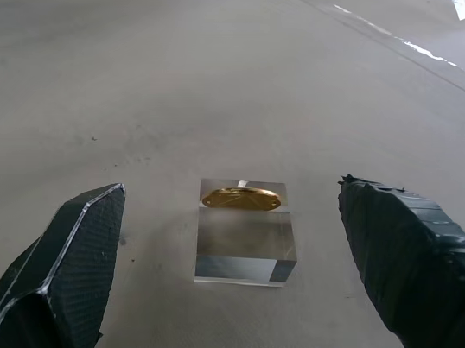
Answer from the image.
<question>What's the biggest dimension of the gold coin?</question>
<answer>1.0 inches</answer>
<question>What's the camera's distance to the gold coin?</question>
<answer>4.7 inches</answer>
